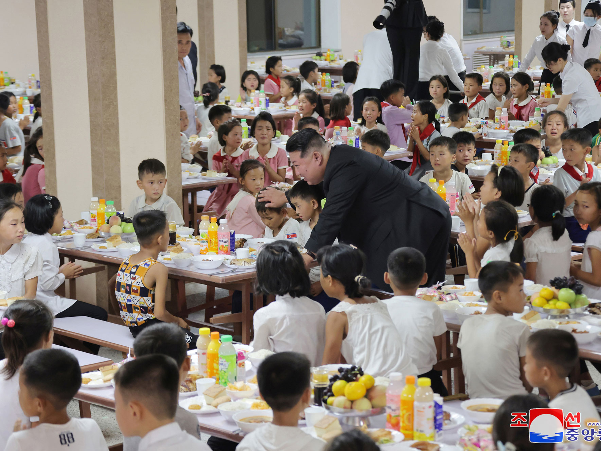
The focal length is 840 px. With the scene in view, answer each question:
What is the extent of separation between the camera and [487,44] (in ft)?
59.3

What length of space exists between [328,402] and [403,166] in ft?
16.0

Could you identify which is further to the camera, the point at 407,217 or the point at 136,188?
the point at 136,188

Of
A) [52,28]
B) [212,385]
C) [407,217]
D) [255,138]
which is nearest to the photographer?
[212,385]

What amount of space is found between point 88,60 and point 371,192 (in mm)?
2351

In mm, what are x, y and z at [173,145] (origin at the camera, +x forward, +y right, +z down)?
(5902, -899, -561)

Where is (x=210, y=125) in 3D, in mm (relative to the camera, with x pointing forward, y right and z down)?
(9432, -1019, -1126)

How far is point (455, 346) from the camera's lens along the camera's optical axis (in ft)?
13.1

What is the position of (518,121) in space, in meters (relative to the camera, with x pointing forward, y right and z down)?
(8.25, 2.14, -1.02)

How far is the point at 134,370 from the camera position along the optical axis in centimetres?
238

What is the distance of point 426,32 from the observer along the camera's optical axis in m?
9.73

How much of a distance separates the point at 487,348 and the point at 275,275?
877mm

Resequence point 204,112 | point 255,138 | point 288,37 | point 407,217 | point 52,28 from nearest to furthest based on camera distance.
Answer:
1. point 407,217
2. point 52,28
3. point 255,138
4. point 204,112
5. point 288,37

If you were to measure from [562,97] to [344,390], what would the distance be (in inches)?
227

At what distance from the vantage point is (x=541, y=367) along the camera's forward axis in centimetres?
262

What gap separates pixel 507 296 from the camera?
328 cm

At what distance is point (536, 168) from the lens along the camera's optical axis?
592 centimetres

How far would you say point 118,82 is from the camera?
558cm

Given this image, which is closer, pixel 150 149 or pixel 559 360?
pixel 559 360

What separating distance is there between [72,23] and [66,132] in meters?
0.72

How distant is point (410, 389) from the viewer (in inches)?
101

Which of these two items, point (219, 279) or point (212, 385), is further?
point (219, 279)

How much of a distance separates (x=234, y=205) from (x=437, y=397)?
3.15 m
